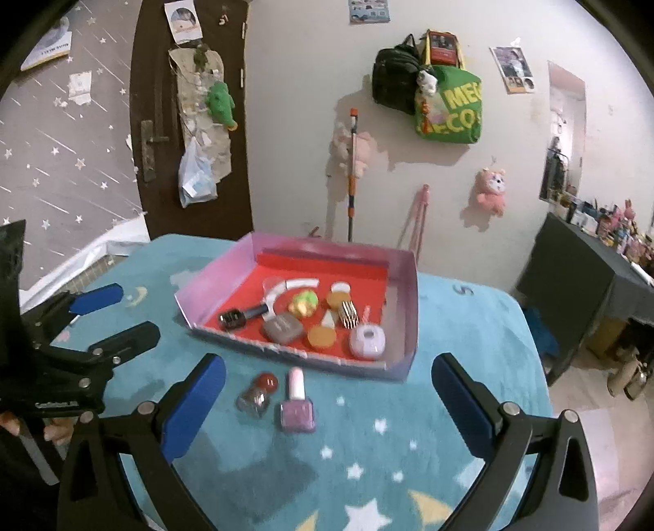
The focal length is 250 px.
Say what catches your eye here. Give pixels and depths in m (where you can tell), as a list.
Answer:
- black-capped dark bottle [239, 316]: 0.342 m
- small red-capped glass jar [257, 394]
- round lilac case [366, 342]: 0.301 m
- teal star-and-moon cloth-covered table [368, 457]: 0.202 m
- red floor [373, 288]: 0.425 m
- pink-capped lilac nail-polish bottle [296, 402]: 0.239 m

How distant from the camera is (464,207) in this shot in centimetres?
117.4

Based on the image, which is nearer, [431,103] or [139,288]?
[139,288]

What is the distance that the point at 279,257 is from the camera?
473mm

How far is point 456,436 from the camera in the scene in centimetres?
20.9

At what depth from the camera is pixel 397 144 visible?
1.11 m

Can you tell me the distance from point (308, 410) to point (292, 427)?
25 mm

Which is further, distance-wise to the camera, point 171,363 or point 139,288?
point 139,288

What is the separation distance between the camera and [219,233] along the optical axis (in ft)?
4.34

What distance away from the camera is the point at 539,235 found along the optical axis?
1.06 m

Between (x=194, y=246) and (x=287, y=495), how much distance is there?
1.977 feet

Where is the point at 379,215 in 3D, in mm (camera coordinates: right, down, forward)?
(296, -387, 1360)

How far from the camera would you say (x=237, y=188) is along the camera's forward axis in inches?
54.14

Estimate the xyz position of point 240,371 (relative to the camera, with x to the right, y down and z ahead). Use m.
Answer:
(-0.110, 0.111, 0.291)

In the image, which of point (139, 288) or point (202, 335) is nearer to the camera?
point (202, 335)

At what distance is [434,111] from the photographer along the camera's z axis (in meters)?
0.83

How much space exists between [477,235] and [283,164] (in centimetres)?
120.4

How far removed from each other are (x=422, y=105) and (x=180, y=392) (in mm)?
1210
